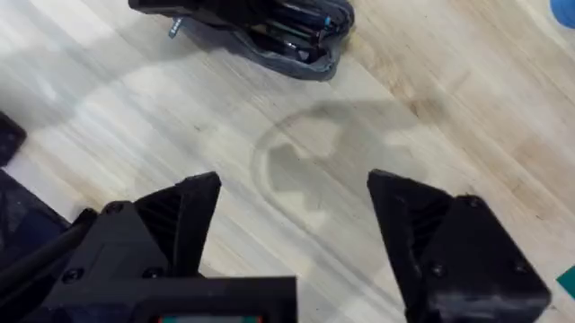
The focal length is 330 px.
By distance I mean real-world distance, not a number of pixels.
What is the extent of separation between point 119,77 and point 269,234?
304mm

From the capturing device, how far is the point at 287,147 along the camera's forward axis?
45.7 cm

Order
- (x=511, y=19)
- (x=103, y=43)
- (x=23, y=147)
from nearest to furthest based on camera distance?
(x=511, y=19) < (x=103, y=43) < (x=23, y=147)

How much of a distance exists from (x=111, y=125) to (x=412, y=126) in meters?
0.42

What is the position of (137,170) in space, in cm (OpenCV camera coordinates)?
(-22.2, 1.9, 47.2)

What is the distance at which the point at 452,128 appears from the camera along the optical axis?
0.44m

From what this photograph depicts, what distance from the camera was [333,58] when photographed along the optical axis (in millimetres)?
402

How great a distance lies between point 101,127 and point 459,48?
1.632 ft

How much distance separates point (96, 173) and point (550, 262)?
0.67 m

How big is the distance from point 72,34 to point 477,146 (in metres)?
0.57

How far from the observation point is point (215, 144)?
461mm

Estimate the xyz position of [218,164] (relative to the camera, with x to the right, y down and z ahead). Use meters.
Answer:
(-0.103, 0.011, 0.465)

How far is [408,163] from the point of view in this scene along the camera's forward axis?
17.85 inches

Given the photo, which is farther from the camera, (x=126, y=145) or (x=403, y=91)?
(x=126, y=145)

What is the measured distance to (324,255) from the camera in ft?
1.58

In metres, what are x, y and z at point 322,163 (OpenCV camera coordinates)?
(0.043, 0.010, 0.459)

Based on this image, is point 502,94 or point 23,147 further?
point 23,147

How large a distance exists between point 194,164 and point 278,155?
12.0 cm

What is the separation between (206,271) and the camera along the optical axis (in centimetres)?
49.8

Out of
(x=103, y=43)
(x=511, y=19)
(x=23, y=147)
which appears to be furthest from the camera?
(x=23, y=147)

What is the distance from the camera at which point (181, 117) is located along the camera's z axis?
0.46m

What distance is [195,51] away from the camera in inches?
17.29
